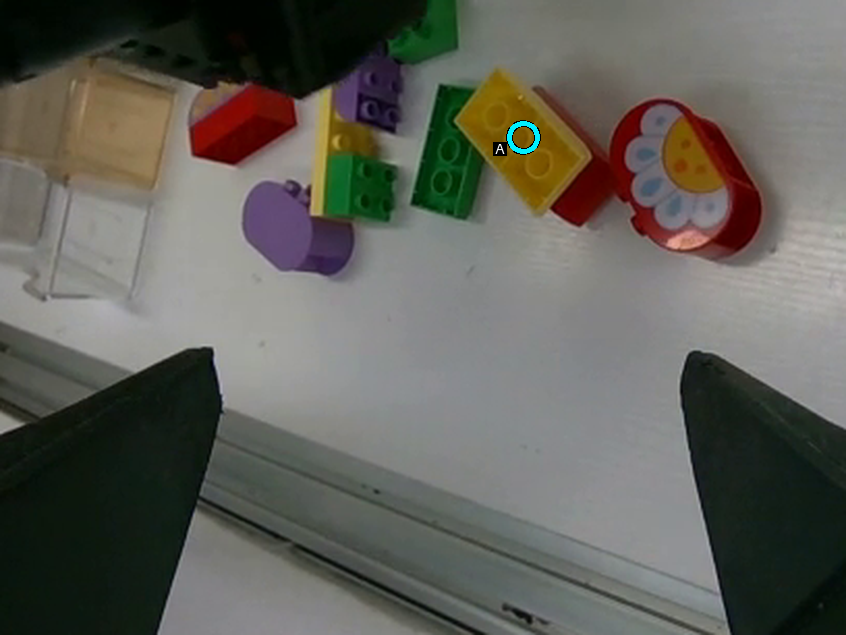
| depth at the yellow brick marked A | 13 in |
